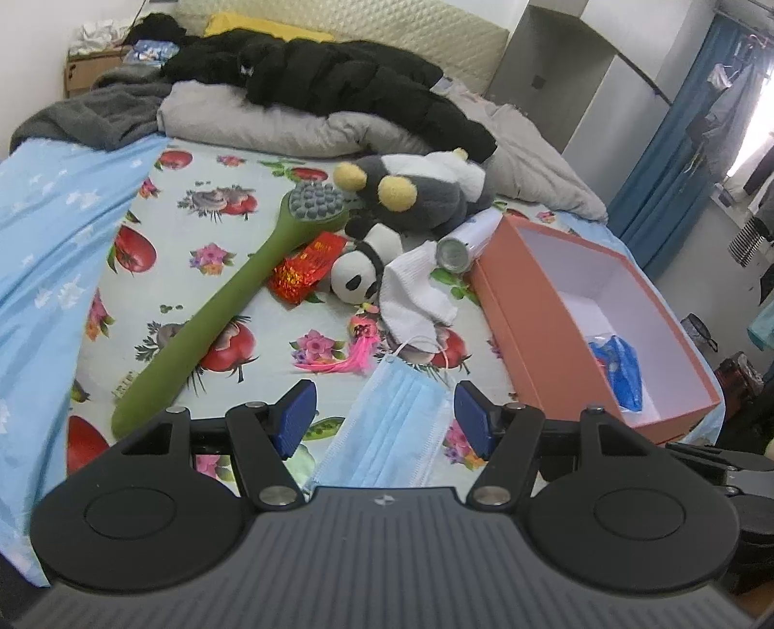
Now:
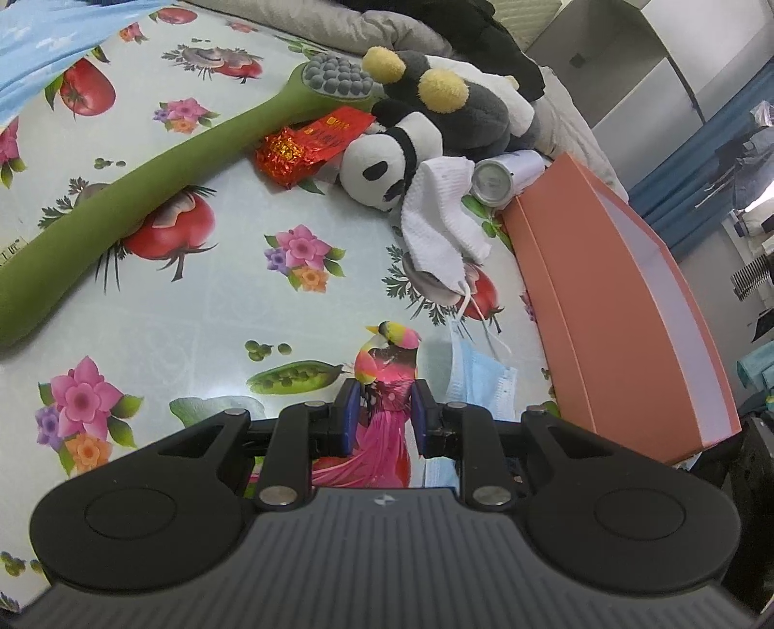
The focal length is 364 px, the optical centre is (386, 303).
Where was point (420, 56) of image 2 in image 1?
[376, 161]
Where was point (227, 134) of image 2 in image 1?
[248, 275]
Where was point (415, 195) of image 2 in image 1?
[386, 289]
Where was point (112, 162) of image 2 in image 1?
[173, 307]
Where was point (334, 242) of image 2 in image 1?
[336, 337]
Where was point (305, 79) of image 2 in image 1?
[291, 211]
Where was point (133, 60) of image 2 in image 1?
[158, 215]
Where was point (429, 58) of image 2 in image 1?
[385, 160]
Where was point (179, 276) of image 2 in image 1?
[241, 379]
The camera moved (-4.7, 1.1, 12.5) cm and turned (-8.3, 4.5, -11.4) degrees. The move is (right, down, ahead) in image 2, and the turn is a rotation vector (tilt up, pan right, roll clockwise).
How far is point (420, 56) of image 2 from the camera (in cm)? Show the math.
In image 1: (376, 161)
Lens distortion: too large to triangulate
Depth ≈ 39.0 cm
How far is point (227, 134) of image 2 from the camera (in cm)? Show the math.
In image 1: (248, 275)
Lens distortion: too large to triangulate
Depth ≈ 23.6 cm
